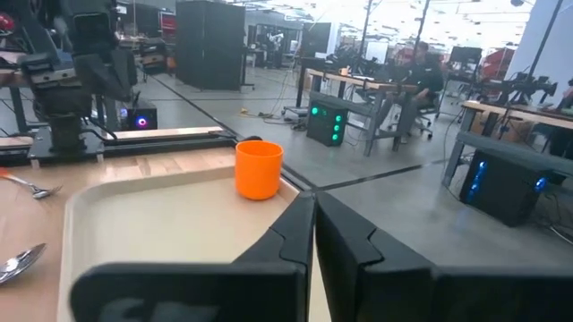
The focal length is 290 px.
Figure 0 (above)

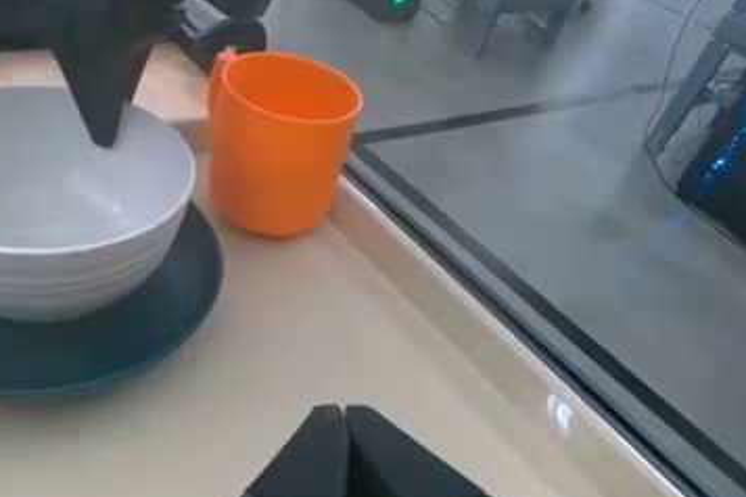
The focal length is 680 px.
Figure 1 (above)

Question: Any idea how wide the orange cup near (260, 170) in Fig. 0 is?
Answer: Roughly 8.3 centimeters.

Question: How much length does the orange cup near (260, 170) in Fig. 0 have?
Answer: Best guess, 12.1 centimeters.

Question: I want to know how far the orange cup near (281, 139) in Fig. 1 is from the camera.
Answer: Roughly 38.6 centimeters.

